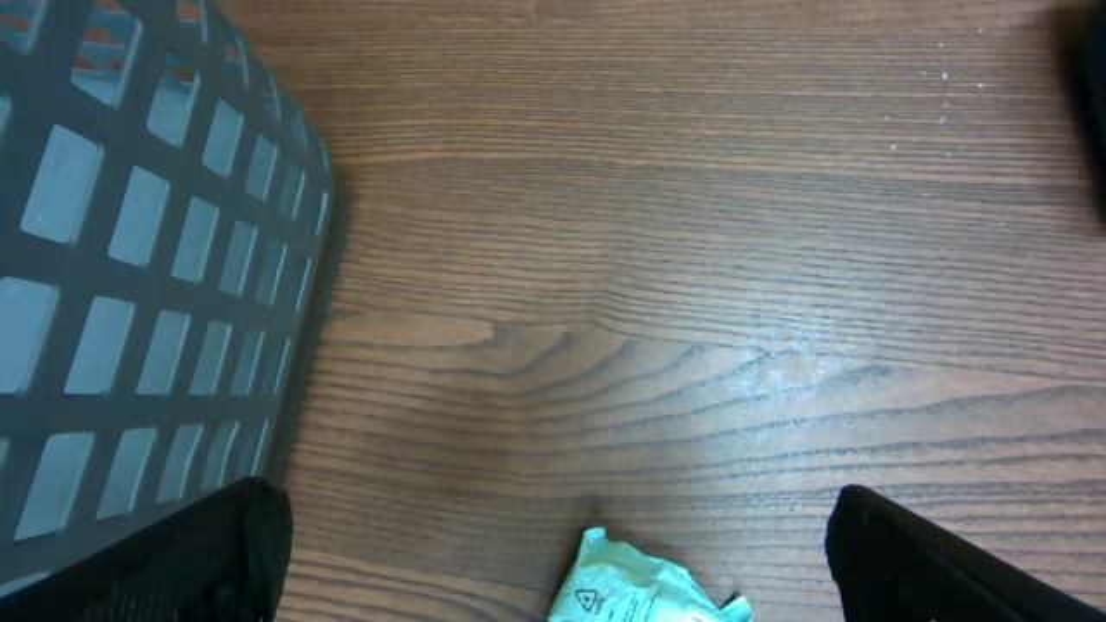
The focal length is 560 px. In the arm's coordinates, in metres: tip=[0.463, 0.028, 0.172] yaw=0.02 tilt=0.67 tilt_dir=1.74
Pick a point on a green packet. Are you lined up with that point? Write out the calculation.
Green packet: at (624, 586)
Spot straight below the gripper: (596, 457)
Gap right in the picture ~ 0.013 m
Gap up in the picture ~ -0.049 m
Picture right, in the arm's axes = (cos(yaw), sin(yaw)) = (cos(0.02), sin(0.02)) = (1.000, 0.020)
Picture up, in the arm's axes = (-sin(yaw), cos(yaw)) = (-0.020, 1.000)
Move = gap right * picture right + gap up * picture up = 0.013 * (1.000, 0.020) + (-0.049) * (-0.020, 1.000) = (0.014, -0.049) m
Goal = tip + move = (0.463, 0.028) + (0.014, -0.049) = (0.477, -0.021) m
Length of the move = sqrt(0.014**2 + (-0.049)**2) = 0.051 m
Lined up (within 0.02 m)? 0.051 >= 0.02, so no
